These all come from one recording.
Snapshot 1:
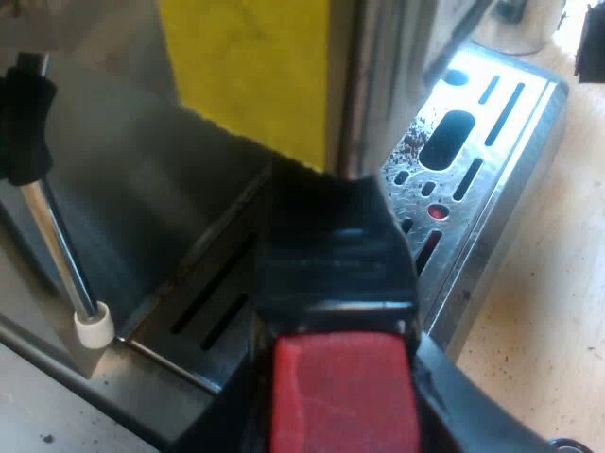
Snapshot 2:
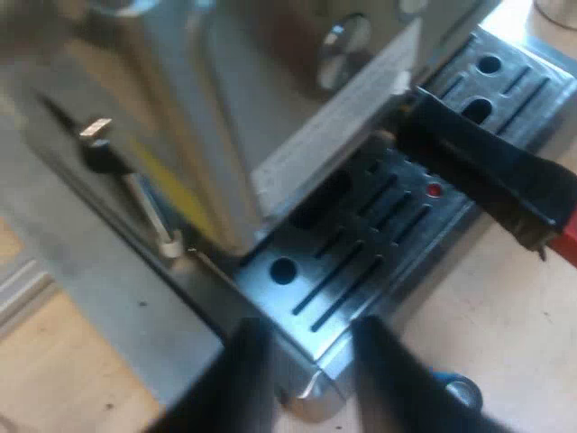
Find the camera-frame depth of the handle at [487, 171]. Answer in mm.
207 millimeters

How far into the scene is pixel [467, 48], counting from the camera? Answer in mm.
410 millimeters

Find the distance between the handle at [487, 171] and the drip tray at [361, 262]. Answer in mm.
150 millimeters

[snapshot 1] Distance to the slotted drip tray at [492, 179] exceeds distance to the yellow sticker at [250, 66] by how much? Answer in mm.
244 millimeters

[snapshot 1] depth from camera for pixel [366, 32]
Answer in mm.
63 millimeters

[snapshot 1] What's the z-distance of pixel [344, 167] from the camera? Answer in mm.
77 millimeters

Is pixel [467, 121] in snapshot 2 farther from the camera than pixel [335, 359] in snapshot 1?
Yes

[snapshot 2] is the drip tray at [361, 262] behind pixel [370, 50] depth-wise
Yes

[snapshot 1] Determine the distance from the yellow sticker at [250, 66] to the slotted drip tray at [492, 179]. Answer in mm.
267 millimeters

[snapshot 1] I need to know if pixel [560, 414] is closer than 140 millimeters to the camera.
No

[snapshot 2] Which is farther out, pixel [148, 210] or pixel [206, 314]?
Pixel [206, 314]

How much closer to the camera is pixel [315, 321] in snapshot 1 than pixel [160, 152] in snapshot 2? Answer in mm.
43 millimeters

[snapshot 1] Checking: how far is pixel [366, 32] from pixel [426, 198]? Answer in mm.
252 millimeters

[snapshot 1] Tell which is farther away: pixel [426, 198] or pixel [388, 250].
Pixel [426, 198]

